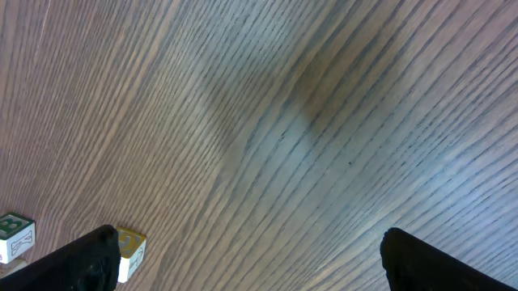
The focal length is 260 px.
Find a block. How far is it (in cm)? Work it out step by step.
Position in the image: (17, 225)
Endpoints: (17, 215), (17, 255)
Size in the image = 255 − 215 = 40 px
Actual size ≈ 3.9 cm
Depth = focal length × actual size ÷ size in the image = 260 × 3.9 ÷ 40 = 25.4 cm
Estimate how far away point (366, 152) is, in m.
0.189
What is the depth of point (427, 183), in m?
0.190
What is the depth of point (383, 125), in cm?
18.1
